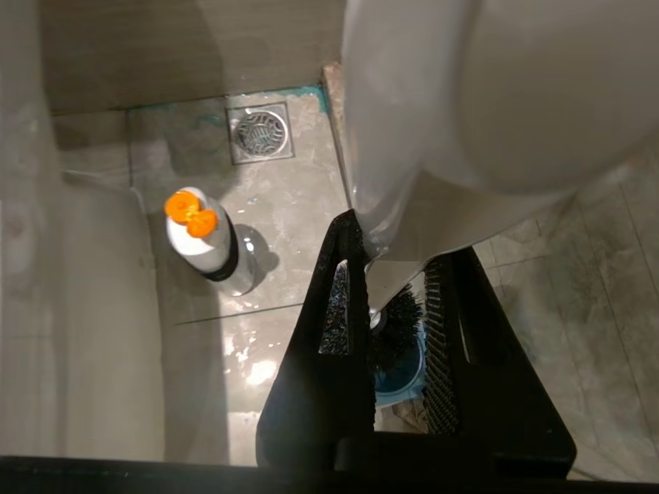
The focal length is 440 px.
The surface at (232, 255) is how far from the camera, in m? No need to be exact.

Maybe 0.52m.

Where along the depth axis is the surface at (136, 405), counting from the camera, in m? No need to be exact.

Approximately 0.55m.

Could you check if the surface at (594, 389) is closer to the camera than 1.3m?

Yes

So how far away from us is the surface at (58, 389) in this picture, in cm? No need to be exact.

I'd say 31cm.

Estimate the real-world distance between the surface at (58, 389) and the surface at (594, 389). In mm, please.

Roughly 671mm.

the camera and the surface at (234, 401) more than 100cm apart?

No

